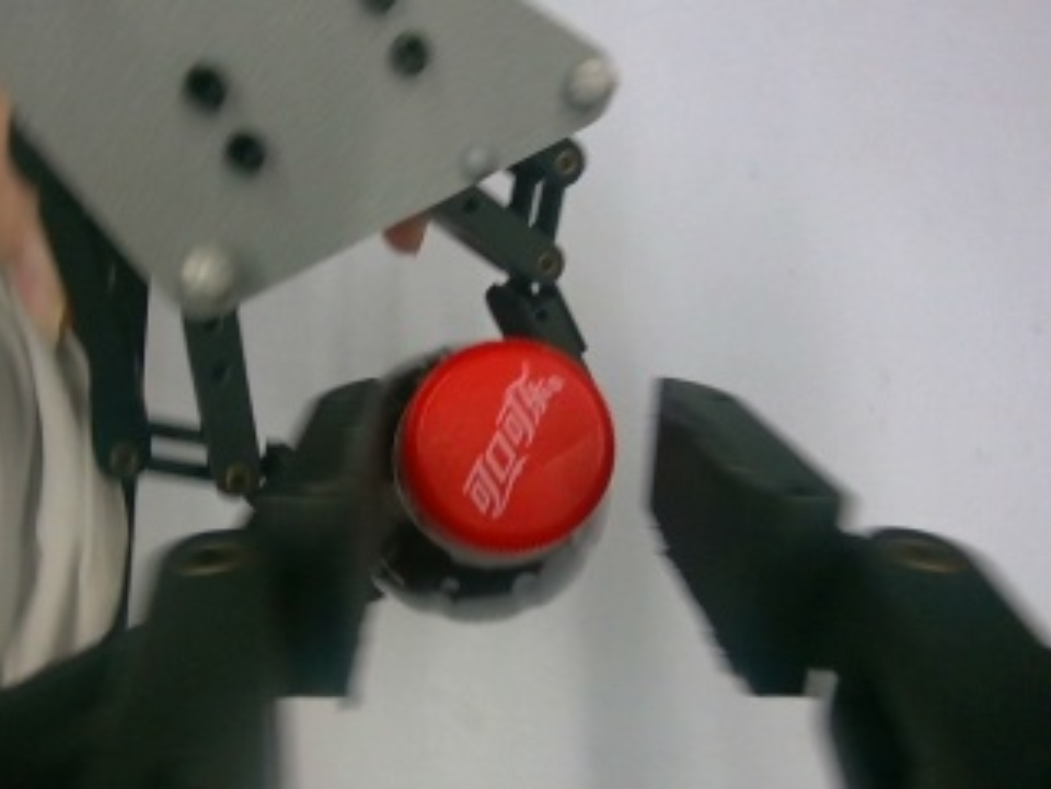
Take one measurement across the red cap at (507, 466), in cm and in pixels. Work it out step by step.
Actual size ≈ 3.3 cm
Edge pixels: (507, 340), (507, 560)
Size in pixels = 560 - 340 = 220 px
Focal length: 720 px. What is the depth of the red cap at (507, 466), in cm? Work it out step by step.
Distance = focal length * actual size / size in pixels = 720 * 3.3 / 220 = 10.8 cm
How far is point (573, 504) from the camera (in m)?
0.107
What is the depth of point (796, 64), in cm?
32.7
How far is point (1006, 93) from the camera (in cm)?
32.6
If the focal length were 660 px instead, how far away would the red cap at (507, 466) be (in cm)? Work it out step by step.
Distance = focal length * actual size / size in pixels = 660 * 3.3 / 220 = 9.9 cm
